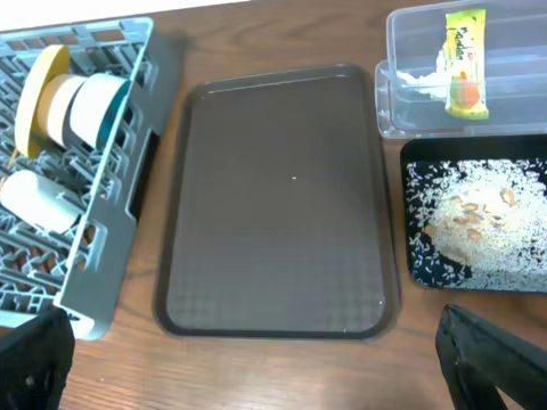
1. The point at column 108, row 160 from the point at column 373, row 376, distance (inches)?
16.6
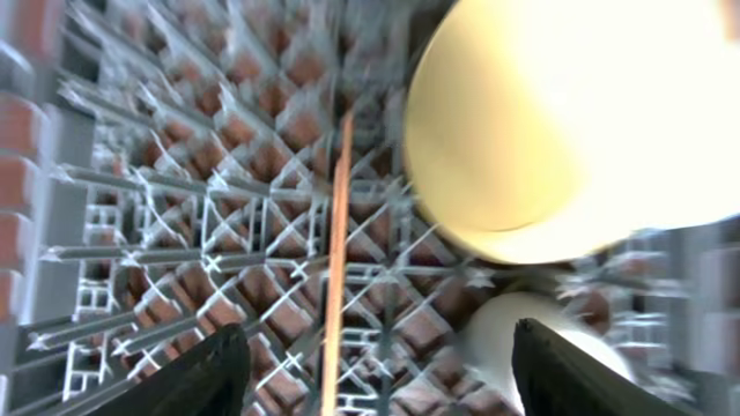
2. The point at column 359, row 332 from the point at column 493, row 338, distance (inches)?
4.1
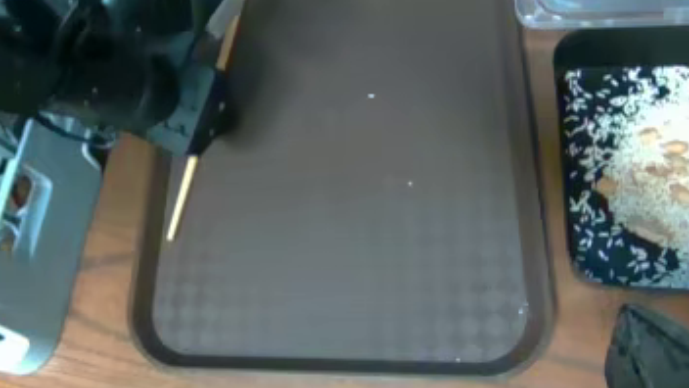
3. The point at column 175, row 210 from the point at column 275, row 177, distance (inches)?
3.4
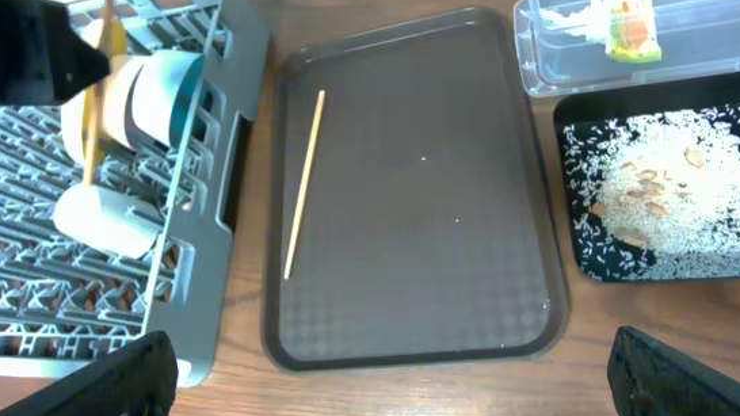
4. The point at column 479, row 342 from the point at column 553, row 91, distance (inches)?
10.8
